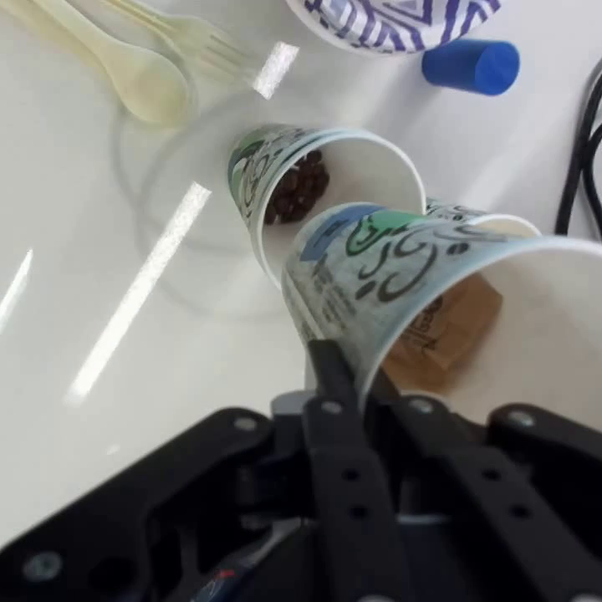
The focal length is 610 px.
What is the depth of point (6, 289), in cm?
39.6
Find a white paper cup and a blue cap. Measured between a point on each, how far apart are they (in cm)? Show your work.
White paper cup: pixel (411, 276), depth ≈ 14.9 cm
Blue cap: pixel (471, 67), depth ≈ 34.9 cm
Difference in the image plane ≈ 15.9 cm
Depth difference = 34.9 - 14.9 = 20.0 cm
Total distance = √(difference in the image plane² + depth difference²) = √(15.9² + 20.0²) = 25.6 cm
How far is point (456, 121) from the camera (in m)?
0.419
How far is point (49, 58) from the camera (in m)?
0.346
